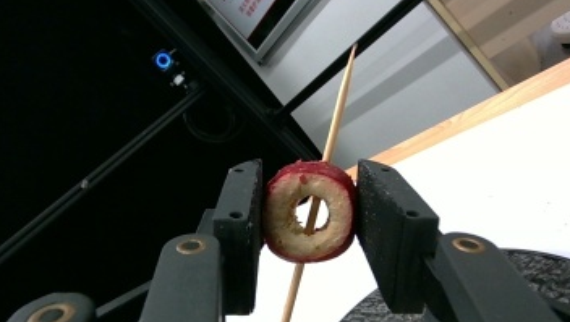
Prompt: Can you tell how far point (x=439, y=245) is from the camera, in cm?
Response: around 7.0 cm

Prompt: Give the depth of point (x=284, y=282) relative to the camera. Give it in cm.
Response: around 43.8 cm

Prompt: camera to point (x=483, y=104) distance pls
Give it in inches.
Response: around 16.7 in

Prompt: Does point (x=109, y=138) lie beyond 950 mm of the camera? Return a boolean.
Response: true

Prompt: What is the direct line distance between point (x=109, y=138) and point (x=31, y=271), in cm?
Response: around 46.9 cm

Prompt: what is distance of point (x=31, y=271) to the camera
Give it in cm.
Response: around 97.9 cm

